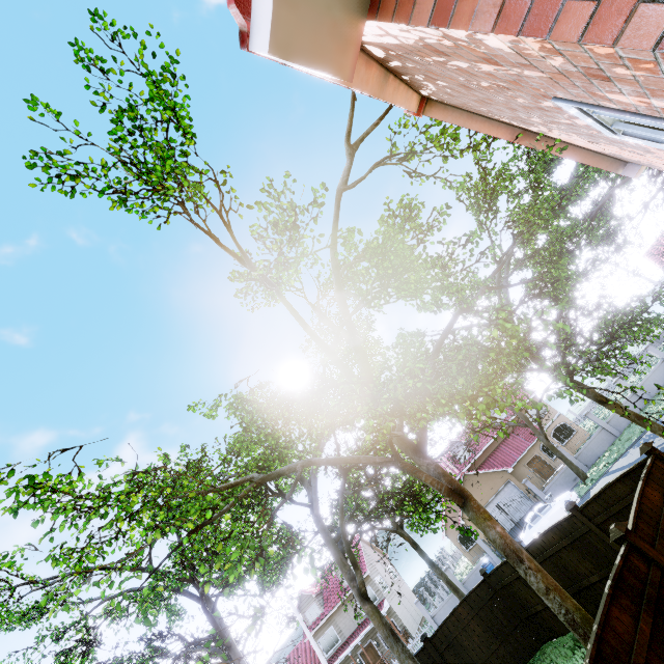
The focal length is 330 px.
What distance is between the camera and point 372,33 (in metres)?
2.23

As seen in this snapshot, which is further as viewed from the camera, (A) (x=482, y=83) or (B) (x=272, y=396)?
(B) (x=272, y=396)

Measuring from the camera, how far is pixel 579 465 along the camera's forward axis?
25469mm

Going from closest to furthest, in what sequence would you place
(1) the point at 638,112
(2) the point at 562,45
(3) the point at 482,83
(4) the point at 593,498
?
1. (2) the point at 562,45
2. (1) the point at 638,112
3. (3) the point at 482,83
4. (4) the point at 593,498

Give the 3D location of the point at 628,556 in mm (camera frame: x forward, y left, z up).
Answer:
(5590, -4987, -3782)

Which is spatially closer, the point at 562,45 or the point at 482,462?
the point at 562,45

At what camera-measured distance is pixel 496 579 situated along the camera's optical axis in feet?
40.2

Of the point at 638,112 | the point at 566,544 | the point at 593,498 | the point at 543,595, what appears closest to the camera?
the point at 638,112

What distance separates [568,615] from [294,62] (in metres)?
9.67

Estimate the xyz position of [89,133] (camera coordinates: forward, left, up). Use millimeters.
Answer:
(6449, 4706, 3859)

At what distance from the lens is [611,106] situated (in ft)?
7.48

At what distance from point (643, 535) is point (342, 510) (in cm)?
947

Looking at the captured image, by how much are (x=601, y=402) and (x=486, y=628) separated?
10518mm

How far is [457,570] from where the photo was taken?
40875mm

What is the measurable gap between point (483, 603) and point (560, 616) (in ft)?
24.3

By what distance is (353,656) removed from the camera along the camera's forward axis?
29.4 meters

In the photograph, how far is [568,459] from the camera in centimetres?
2391

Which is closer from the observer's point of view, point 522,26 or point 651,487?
point 522,26

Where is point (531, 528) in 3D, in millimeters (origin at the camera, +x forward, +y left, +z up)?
(21047, -12661, -12464)

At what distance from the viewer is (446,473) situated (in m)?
8.48

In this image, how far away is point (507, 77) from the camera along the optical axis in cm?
234

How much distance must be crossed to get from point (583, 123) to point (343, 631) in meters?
39.9

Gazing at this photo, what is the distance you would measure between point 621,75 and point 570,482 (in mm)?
31818
